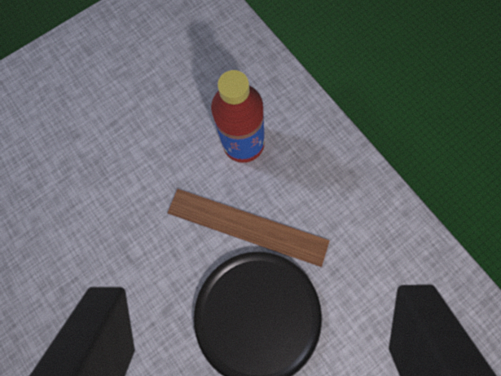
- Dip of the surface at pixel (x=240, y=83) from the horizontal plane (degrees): 0
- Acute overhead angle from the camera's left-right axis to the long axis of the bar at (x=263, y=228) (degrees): 20
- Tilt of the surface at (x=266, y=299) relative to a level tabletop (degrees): 0
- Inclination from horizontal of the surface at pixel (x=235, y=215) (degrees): 0
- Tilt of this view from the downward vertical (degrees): 15
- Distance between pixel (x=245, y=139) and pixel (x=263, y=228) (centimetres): 12.0
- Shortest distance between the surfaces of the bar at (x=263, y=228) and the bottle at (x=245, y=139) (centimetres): 6.0
